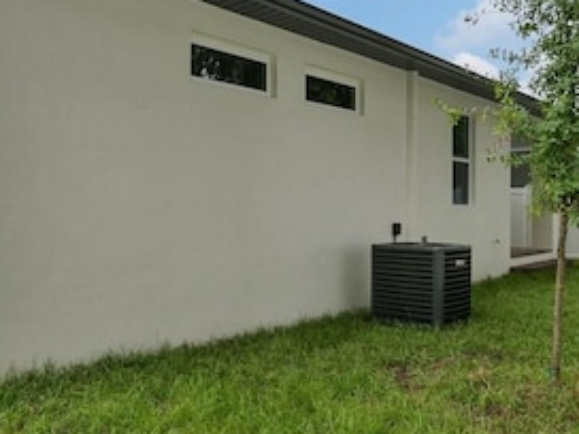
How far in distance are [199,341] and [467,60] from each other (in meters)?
5.81

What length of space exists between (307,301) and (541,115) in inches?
121

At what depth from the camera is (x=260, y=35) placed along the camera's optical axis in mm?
6251

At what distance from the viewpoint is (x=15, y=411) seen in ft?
12.2

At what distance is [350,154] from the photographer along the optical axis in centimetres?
748

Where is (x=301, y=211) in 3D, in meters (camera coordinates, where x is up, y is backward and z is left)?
(0.06, -6.77, -0.10)

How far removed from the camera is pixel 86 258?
4.70 meters

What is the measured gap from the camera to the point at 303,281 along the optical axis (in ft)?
22.3

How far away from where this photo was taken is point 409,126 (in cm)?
864

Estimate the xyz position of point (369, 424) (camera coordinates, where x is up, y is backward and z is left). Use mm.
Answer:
(-1124, -3613, -417)

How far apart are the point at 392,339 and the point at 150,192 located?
2.58m

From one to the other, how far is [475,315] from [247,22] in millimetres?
4018

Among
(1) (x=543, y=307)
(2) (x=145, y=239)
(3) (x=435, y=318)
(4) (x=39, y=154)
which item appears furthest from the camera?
(1) (x=543, y=307)

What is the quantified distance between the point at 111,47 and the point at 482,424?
3595 mm

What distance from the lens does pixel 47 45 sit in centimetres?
439

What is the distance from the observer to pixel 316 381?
453 centimetres

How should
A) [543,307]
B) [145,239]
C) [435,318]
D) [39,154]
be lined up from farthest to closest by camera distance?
[543,307], [435,318], [145,239], [39,154]

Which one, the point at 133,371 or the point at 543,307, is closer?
the point at 133,371

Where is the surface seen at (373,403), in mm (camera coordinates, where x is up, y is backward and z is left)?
(-1142, -4091, -498)

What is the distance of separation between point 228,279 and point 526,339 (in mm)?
2756

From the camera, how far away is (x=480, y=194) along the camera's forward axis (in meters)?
10.5

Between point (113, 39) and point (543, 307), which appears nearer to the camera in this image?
point (113, 39)

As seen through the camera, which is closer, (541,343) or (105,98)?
(105,98)
